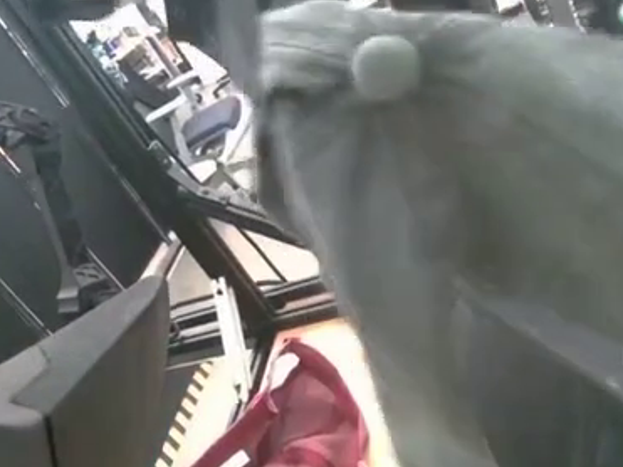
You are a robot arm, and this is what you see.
* **Euclidean the point at <46, 365>–the point at <2, 52> (centimetres):** 327
* **Euclidean the point at <507, 180>–the point at <180, 214> (centimetres):** 56
* **lens-to-point at <511, 187> distance (centimetres):** 11
* **the point at <437, 308> distance from viewpoint (centimetres):** 12
* **3D distance between the point at <511, 187> and the point at <437, 308> (centimetres):** 3
